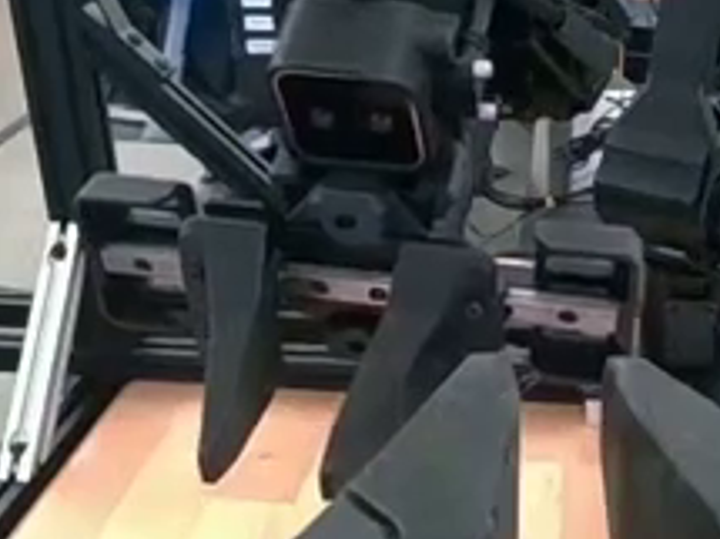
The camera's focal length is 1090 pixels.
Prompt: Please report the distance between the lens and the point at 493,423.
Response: Roughly 3.4 in

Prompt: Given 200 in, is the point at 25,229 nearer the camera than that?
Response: Yes

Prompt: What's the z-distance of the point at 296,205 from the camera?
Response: Roughly 13.9 in

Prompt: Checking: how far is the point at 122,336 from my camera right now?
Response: Roughly 27.8 in

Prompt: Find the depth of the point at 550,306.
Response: Roughly 13.3 in

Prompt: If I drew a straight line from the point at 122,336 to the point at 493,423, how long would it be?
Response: Roughly 25.1 in

